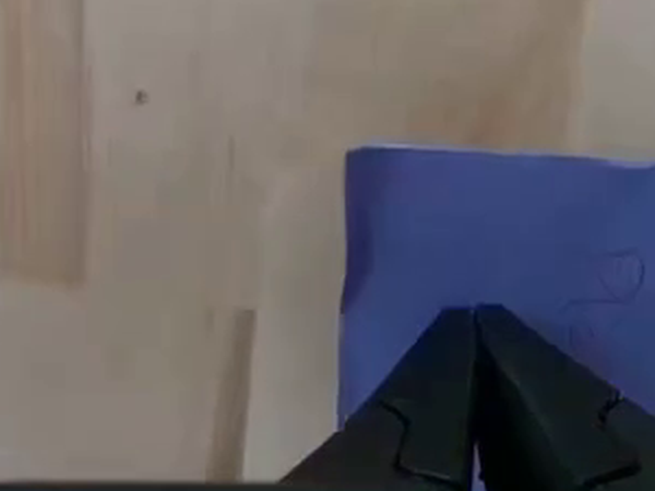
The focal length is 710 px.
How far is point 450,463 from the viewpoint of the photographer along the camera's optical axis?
0.199 ft

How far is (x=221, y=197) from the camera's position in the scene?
12.3cm

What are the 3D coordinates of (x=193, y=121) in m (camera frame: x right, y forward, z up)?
(-0.022, 0.120, 0.021)

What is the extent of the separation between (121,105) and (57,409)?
0.06 m

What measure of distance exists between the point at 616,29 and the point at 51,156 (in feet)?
0.31

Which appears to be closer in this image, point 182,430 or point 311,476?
point 311,476

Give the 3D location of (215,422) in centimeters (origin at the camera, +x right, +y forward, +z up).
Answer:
(-2.0, 13.3, -3.2)

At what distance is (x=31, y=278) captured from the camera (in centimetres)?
13.0

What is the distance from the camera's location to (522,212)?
108 millimetres

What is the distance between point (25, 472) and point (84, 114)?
67 millimetres

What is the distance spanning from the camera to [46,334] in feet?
0.43

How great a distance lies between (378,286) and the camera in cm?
11.4

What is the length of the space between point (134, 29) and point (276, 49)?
0.02 meters

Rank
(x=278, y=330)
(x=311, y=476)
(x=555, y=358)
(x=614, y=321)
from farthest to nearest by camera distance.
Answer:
(x=278, y=330)
(x=614, y=321)
(x=555, y=358)
(x=311, y=476)

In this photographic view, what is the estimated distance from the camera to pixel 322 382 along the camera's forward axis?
129mm

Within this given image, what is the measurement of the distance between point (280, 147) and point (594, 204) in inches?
2.04

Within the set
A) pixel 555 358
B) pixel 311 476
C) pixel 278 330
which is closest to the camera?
pixel 311 476

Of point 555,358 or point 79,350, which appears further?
point 79,350

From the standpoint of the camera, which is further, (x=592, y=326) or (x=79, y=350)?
(x=79, y=350)

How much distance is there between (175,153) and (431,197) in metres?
0.04

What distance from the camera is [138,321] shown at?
130mm

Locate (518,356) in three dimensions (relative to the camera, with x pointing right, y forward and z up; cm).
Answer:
(2.3, 8.4, -1.4)

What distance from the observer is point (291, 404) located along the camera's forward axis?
5.13 inches
